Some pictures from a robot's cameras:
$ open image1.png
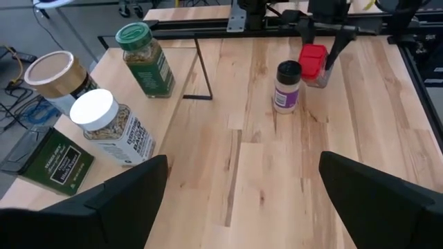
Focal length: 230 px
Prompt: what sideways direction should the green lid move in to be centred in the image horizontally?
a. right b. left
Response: a

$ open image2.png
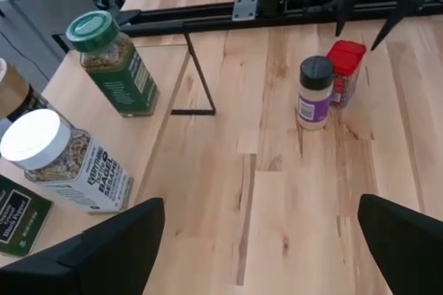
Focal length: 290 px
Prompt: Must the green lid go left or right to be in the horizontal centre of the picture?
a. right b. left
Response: a

